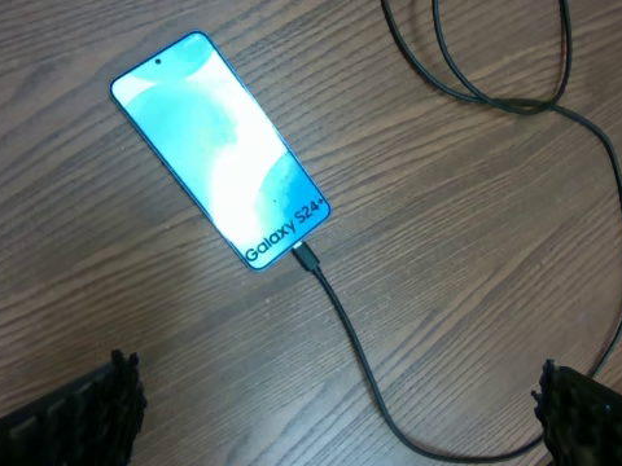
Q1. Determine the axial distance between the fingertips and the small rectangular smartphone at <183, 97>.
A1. 21.9 cm forward.

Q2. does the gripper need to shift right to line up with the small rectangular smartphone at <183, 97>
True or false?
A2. false

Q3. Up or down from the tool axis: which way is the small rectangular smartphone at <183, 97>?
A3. Up.

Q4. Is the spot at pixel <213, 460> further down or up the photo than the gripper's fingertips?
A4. Down.

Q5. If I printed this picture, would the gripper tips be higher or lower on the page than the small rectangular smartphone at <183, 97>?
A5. Lower.

